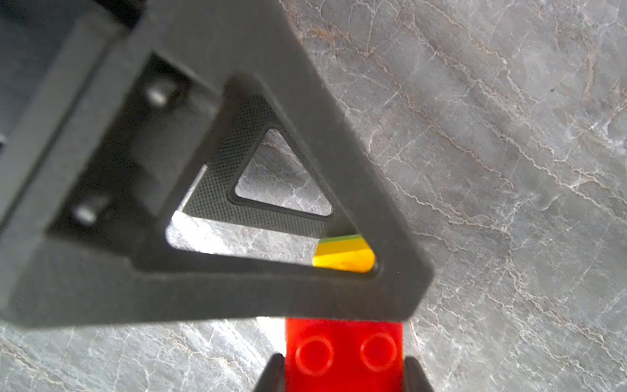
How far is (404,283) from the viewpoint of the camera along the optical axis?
76 millimetres

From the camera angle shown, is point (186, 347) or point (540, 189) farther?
point (186, 347)

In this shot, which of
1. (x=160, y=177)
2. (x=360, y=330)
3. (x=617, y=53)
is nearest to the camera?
(x=160, y=177)

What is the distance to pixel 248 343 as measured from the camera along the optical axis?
0.192m

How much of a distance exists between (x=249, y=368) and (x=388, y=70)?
177 mm

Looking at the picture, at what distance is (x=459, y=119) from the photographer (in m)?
0.170

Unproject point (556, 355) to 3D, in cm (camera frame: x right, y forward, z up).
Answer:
(14.3, 17.7, -8.8)

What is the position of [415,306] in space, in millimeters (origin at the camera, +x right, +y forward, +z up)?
(26, 78, -25)

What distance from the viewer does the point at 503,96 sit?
167 mm

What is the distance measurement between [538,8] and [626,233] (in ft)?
0.419

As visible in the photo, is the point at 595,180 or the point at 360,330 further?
the point at 595,180

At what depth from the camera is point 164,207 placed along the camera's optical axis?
0.063 meters

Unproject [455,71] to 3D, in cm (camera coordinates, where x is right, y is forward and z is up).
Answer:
(7.8, 16.8, 6.3)

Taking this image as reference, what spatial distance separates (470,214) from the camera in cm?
17.4

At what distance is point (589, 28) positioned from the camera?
16.0cm

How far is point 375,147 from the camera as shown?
0.577 feet

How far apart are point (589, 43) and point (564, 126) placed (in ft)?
0.141

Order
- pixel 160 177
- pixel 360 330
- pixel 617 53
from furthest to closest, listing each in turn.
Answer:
pixel 617 53, pixel 360 330, pixel 160 177

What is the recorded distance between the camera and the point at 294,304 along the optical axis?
0.230 feet

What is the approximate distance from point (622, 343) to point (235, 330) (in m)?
0.226

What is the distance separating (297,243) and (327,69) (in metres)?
0.091

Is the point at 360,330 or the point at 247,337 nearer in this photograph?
the point at 360,330

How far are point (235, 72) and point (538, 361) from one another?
0.722 ft
